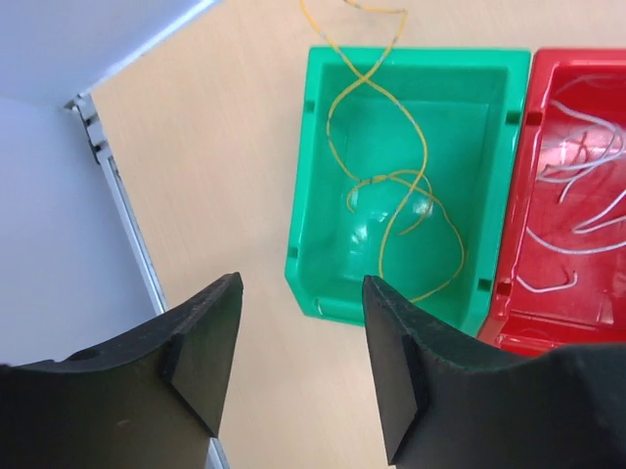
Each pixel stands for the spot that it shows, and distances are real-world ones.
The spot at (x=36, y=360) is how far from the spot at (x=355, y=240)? 0.264 m.
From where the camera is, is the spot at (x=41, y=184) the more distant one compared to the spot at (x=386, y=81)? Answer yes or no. Yes.
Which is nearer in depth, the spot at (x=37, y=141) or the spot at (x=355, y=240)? The spot at (x=355, y=240).
